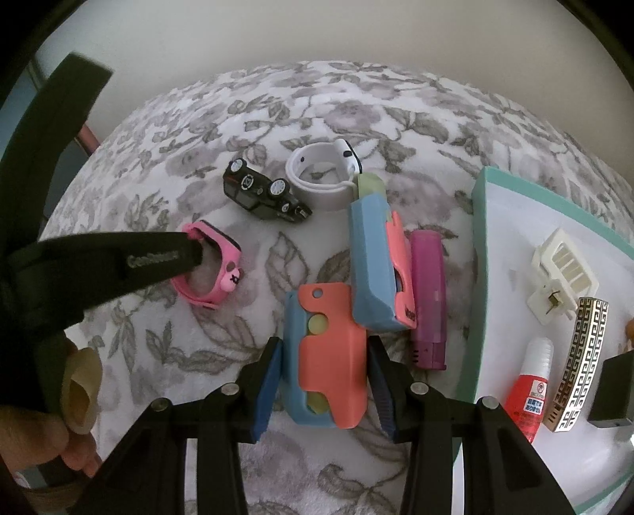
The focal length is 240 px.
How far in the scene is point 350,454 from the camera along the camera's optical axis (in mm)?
102

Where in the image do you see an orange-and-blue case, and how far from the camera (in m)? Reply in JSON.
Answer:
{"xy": [333, 337], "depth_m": 0.104}

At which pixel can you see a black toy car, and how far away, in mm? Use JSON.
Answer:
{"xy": [258, 190], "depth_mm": 140}

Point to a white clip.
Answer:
(562, 273)

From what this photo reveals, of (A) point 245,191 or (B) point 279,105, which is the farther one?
(B) point 279,105

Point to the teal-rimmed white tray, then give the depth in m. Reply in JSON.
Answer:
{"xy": [478, 237], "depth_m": 0.123}

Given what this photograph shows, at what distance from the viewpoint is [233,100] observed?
26.4 centimetres

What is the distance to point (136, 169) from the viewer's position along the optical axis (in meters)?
0.242

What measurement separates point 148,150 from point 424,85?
15.69 inches

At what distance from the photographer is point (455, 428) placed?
6.1 centimetres

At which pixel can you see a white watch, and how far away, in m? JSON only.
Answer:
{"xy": [321, 178], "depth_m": 0.171}

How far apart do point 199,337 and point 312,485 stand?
0.365 feet

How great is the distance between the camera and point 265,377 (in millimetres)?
86

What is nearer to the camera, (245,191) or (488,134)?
(245,191)

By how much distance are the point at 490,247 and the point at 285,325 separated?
0.440 ft

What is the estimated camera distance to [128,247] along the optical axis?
8.2 centimetres

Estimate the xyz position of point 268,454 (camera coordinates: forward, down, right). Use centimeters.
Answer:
(10.6, 9.6, -2.9)

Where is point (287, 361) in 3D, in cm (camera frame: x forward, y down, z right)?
(10.7, 3.8, -1.6)

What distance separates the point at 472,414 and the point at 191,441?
15.2cm

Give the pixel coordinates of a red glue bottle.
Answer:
(529, 391)

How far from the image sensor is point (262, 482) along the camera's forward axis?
9.9cm

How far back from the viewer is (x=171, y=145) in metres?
0.244

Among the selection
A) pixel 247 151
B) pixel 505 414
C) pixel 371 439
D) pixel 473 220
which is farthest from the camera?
pixel 247 151
